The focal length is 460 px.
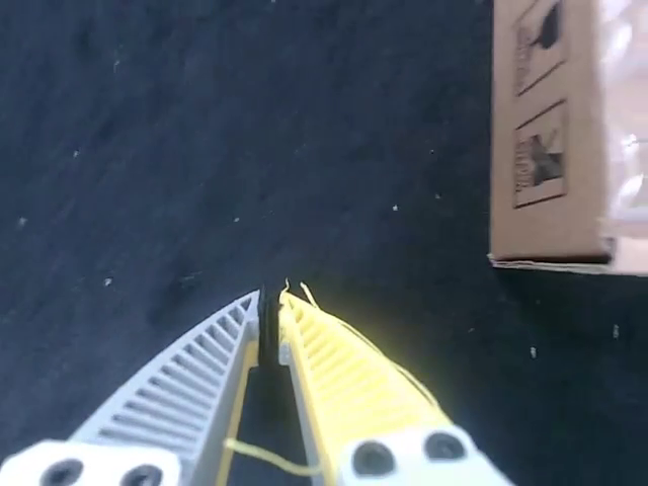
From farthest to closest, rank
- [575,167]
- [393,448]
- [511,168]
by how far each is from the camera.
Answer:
[511,168]
[575,167]
[393,448]

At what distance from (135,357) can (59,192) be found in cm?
6.1

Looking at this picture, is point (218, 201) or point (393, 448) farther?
point (218, 201)

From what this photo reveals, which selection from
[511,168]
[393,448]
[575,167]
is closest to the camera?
[393,448]

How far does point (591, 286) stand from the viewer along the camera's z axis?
0.152m

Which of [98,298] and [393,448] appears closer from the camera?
[393,448]

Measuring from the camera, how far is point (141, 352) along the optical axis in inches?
6.04

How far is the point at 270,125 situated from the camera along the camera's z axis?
158 mm

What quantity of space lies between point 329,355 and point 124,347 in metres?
0.081

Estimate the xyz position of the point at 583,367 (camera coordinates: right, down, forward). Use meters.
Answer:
(0.088, 0.042, 0.151)

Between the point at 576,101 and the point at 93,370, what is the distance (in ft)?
0.527

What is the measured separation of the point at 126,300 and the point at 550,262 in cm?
13.0

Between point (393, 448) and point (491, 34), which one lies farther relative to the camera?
point (491, 34)

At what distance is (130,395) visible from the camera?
0.298 feet

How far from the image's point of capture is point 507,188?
0.145 meters

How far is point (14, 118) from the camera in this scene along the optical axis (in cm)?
15.9

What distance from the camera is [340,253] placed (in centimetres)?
15.4

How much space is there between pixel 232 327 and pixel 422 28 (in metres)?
0.120

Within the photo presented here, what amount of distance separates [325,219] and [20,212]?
0.103m

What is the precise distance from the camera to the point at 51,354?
0.502ft

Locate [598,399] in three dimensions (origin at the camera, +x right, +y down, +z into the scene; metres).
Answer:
(0.093, 0.053, 0.150)

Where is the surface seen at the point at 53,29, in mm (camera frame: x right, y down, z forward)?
(-91, -72, 162)

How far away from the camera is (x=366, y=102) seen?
0.158 m
